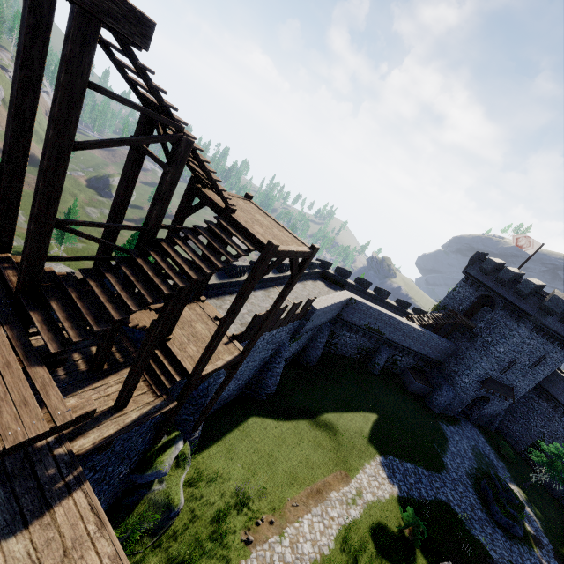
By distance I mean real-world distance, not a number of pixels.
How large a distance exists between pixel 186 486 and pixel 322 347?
17.9 metres

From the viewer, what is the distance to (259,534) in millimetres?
13305

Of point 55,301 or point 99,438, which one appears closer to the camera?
point 55,301

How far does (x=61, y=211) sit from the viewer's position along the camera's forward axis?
63719 mm

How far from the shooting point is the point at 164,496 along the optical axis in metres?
12.3

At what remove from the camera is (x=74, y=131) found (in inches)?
190

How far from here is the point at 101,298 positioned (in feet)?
20.5

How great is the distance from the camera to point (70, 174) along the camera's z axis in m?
77.2

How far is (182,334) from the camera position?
12.0 meters

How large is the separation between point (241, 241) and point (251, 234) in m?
0.46

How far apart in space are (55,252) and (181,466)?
47.2 m

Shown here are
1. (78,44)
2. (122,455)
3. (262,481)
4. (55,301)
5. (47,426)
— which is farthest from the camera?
(262,481)

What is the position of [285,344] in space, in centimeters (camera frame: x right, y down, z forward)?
(31, 483, 2192)

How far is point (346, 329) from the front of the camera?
30.2 m

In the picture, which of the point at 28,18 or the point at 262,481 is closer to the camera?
the point at 28,18

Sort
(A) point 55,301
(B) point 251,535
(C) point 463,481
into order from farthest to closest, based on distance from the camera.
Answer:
(C) point 463,481 > (B) point 251,535 > (A) point 55,301

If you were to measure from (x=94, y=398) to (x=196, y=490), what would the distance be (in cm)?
895

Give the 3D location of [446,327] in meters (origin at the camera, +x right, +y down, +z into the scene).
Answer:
(20.93, 5.78, 35.91)

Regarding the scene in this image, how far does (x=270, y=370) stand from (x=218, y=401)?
4.50m

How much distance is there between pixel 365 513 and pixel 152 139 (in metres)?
21.4

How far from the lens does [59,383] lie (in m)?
8.55

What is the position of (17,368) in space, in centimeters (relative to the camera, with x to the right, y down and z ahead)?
(-471, 155, 502)

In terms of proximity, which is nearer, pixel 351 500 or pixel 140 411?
pixel 140 411
